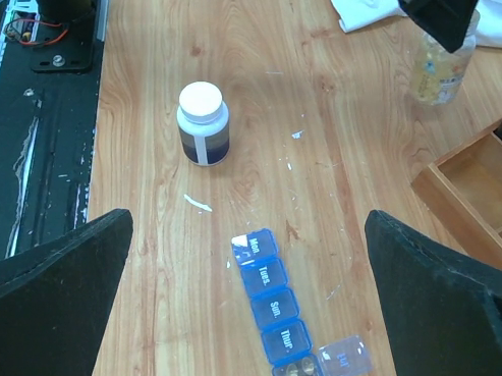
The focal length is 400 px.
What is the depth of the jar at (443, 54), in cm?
38.3
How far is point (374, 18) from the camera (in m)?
0.534
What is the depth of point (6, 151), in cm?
41.8
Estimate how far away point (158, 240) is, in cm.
38.6
